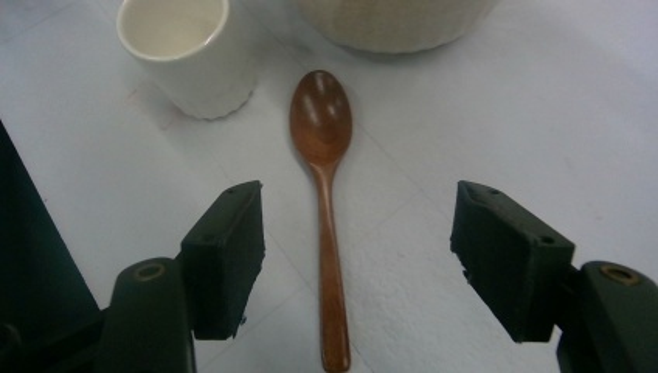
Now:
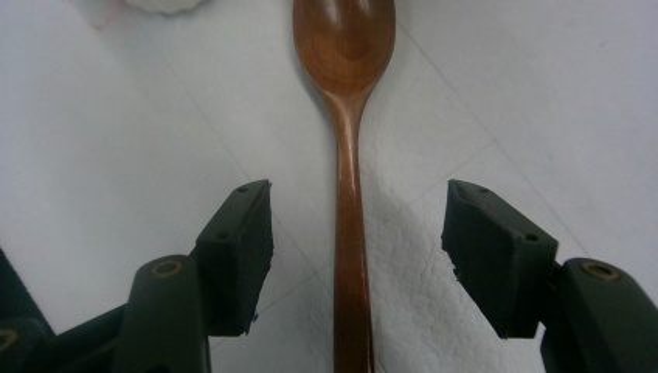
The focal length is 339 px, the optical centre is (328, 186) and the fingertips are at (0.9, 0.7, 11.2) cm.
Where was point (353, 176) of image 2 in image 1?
[329, 215]
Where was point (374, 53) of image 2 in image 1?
[341, 139]
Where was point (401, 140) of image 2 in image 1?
[360, 192]
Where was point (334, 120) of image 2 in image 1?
[316, 181]
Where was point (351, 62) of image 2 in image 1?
[326, 145]
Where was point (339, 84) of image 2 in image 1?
[318, 158]
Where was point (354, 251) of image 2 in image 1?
[332, 263]
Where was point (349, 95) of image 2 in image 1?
[325, 164]
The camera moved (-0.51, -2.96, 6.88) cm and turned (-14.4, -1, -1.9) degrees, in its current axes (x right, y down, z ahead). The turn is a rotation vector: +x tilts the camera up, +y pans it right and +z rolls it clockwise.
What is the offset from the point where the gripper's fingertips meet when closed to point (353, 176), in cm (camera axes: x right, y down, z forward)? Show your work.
Match in image 1: (329, 215)
Lens distortion: small
Corrected for the turn = (329, 215) rotated by (14.4, 1, 1.9) degrees = (335, 129)
Disparity in y = 129 - 176 = -47 px
Pixels from centre = 129 - 186 = -57 px
Depth = (focal length * move down - pixels from centre * move ahead) / disparity = (339 * (-2.96) - (-57) * 6.88) / (-47) = (-1003.44 - (-392.16)) / (-47) = -611.28 / (-47) = 13.0 cm
Right of the camera = (x - centre x) * depth / focal length = (353 - 328) * 13.0 / 339 = 1.0 cm
Down from the camera = (y - centre y) * depth / focal length = (176 - 186) * 13.0 / 339 = -0.4 cm
Offset = (right, down, depth) - fingertips = (1.0, -0.4, 13.0) - (0.9, 0.7, 11.2) = (0.1, -1.1, 1.8) cm
Would closing now pinch that exact spot? no
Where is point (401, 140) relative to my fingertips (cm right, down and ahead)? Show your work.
Match in image 1: (360, 192)
Lens distortion: small
Corrected for the turn = (360, 192) rotated by (14.4, 1, 1.9) degrees = (368, 106)
Disparity in y = 106 - 140 = -34 px
Pixels from centre = 106 - 186 = -80 px
Depth = (focal length * move down - pixels from centre * move ahead) / disparity = (339 * (-2.96) - (-80) * 6.88) / (-34) = (-1003.44 - (-550.4)) / (-34) = -453.04 / (-34) = 13.3 cm
Right of the camera = (x - centre x) * depth / focal length = (401 - 328) * 13.3 / 339 = 2.9 cm
Down from the camera = (y - centre y) * depth / focal length = (140 - 186) * 13.3 / 339 = -1.8 cm
Offset = (right, down, depth) - fingertips = (2.9, -1.8, 13.3) - (0.9, 0.7, 11.2) = (2.0, -2.5, 2.1) cm
Would closing now pinch that exact spot? no
